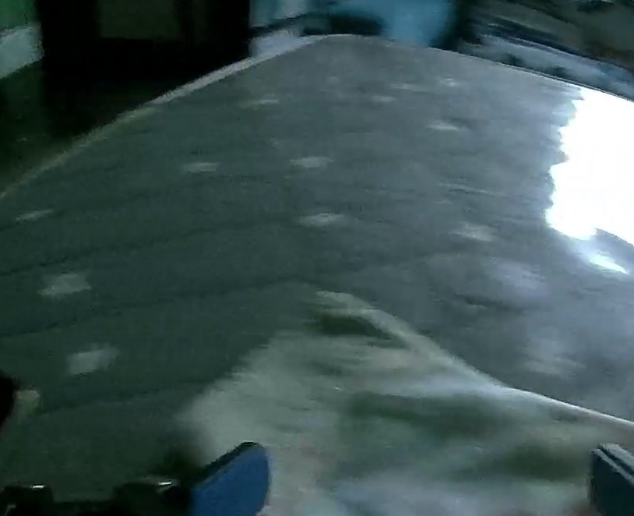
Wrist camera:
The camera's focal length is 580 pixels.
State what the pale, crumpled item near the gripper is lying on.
It is lying on the dark grey surface with light spots.
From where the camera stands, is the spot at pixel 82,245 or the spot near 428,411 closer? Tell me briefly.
the spot near 428,411
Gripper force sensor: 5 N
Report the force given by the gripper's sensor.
The gripper's force sensor reads 5 N.
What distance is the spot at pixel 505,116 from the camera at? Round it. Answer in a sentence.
The depth is 19 inches.
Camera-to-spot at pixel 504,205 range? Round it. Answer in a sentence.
The depth is 14 inches.
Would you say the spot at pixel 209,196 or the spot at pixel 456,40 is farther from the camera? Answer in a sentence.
The spot at pixel 456,40 is the farther one.
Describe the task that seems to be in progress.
The gripper seems to be handling a piece of cloth, perhaps to fold or spread it.
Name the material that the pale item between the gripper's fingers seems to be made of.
Thin, soft fabric
